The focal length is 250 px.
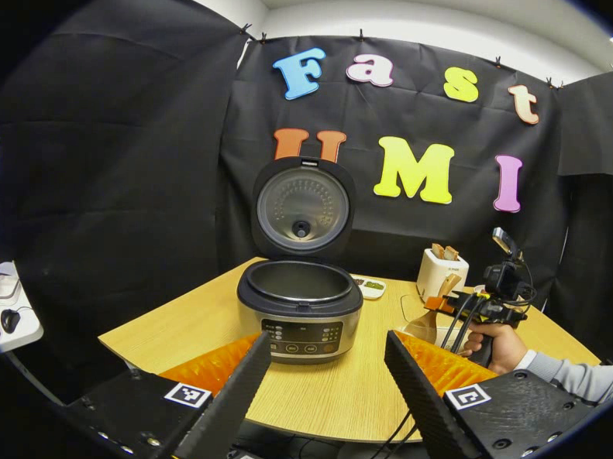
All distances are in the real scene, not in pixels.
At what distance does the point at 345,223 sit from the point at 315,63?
0.998m

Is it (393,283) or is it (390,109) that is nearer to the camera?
(393,283)

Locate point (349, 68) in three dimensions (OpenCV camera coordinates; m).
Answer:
(0.172, -0.867, 0.921)

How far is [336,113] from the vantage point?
96.9cm

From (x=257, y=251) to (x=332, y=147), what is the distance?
607 millimetres

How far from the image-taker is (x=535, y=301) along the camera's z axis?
805mm

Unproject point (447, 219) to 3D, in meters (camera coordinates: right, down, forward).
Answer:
(0.595, -0.050, 0.926)

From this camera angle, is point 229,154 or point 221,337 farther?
point 229,154

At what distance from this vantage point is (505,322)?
230mm

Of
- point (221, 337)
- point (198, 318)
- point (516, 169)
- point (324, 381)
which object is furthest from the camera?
point (516, 169)

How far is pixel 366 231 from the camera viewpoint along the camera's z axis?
100.1 cm

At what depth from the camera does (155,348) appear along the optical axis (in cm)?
35.4

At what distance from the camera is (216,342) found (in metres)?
0.423

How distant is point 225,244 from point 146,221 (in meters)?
0.401

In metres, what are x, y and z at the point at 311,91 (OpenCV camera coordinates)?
(0.002, -0.717, 0.972)

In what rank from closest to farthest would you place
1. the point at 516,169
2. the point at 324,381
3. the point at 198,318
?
1. the point at 324,381
2. the point at 198,318
3. the point at 516,169

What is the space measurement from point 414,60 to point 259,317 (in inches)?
52.41

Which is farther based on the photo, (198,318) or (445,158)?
(445,158)

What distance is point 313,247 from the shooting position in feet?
1.740

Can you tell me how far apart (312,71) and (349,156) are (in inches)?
21.09

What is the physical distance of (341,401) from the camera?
0.945ft

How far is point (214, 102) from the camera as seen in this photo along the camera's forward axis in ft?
3.039

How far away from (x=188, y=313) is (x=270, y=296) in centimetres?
29.6
